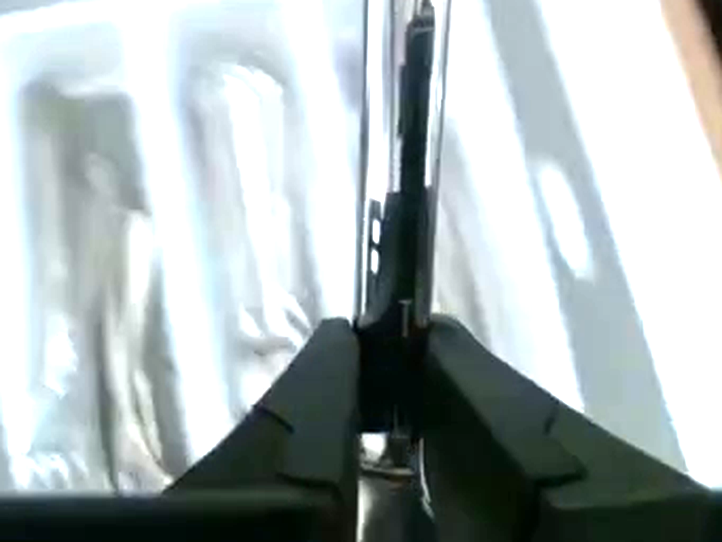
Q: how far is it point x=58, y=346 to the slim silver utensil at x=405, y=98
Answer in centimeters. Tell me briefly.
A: My estimate is 20.8 cm.
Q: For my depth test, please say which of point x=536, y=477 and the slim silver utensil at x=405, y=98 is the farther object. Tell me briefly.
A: That would be the slim silver utensil at x=405, y=98.
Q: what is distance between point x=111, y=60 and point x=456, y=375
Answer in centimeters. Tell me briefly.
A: Around 23.4 cm.
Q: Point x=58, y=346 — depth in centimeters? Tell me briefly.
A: That's 25.3 cm.
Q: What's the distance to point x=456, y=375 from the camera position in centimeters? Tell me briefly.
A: Somewhere near 8.5 cm.
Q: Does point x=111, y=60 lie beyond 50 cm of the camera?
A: no
